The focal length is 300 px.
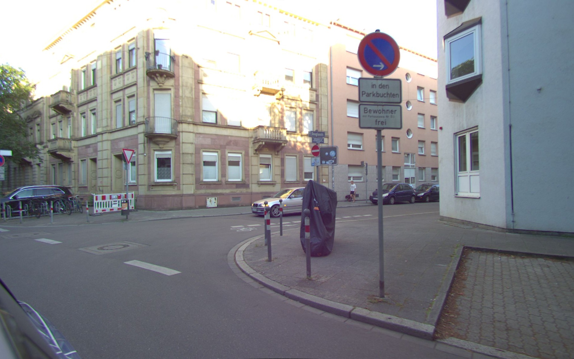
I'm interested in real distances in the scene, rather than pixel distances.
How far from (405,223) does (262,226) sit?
517 centimetres

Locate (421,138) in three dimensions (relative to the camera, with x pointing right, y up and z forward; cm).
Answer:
(1422, 404, 3063)

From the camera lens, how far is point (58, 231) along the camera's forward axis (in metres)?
11.2

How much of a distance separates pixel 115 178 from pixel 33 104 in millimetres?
16967

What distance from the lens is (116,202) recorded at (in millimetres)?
16332

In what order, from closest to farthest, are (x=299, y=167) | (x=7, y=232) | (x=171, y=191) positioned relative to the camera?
(x=7, y=232)
(x=171, y=191)
(x=299, y=167)

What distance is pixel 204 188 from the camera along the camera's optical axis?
60.7 feet

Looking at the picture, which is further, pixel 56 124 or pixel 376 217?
pixel 56 124

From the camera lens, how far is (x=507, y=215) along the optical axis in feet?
25.7

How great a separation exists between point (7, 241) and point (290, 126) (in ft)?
55.6

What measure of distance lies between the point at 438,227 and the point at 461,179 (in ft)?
6.96

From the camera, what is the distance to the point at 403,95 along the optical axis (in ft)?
12.4

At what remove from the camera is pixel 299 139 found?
22529 millimetres

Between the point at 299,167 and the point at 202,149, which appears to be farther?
the point at 299,167

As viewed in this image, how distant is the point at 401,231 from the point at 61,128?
2901cm

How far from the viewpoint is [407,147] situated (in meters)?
29.4

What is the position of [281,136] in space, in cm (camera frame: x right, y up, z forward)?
(-5, 277, 2033)

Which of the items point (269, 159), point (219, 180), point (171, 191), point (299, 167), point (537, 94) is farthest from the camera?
point (299, 167)

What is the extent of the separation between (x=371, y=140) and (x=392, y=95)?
78.0 ft

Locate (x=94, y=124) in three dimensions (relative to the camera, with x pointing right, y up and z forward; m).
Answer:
(-14.19, 3.96, 22.52)

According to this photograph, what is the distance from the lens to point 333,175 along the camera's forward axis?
23.9 metres

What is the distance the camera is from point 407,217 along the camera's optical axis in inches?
526
